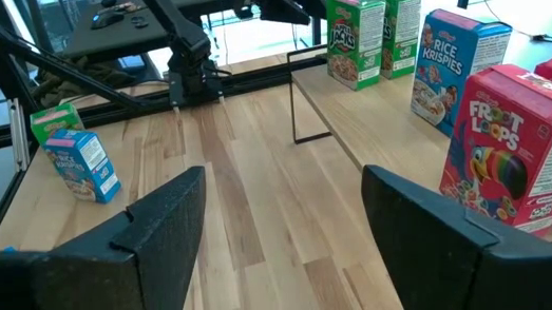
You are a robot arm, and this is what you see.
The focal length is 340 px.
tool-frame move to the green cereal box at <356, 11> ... 0.11 meters to the right; 0.03 meters up; 0.36 meters forward
